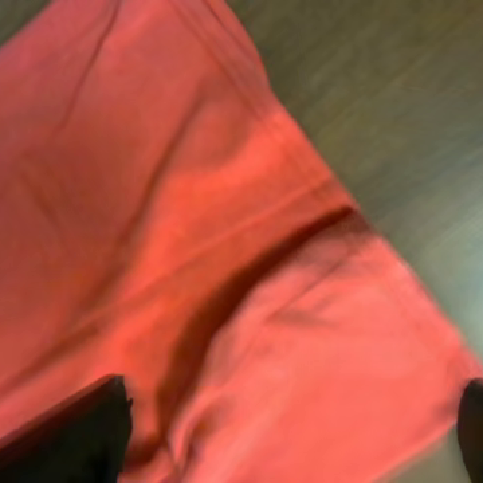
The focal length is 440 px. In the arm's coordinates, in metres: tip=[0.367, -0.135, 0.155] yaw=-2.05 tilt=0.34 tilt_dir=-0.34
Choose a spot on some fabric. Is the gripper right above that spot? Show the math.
Fabric: pixel (118, 232)
Where the gripper would land: (307, 273)
Gap right in the image ≈ -0.113 m
Gap up in the image ≈ 0.022 m
Image right, in the arm's axes = (cos(yaw), sin(yaw)) = (cos(-2.05), sin(-2.05)) = (-0.461, -0.887)
Image up, in the arm's axes = (-sin(yaw), cos(yaw)) = (0.887, -0.461)
Move = gap right × image right + gap up × image up = -0.113 × (-0.461, -0.887) + 0.022 × (0.887, -0.461) = (0.072, 0.090) m
Goal = tip + move = (0.367, -0.135) + (0.072, 0.090) = (0.439, -0.045) m
Distance to move = √(0.072² + 0.090²) = 0.115 m
Lined up (within 0.02 m)? 0.115 ≥ 0.02, so no
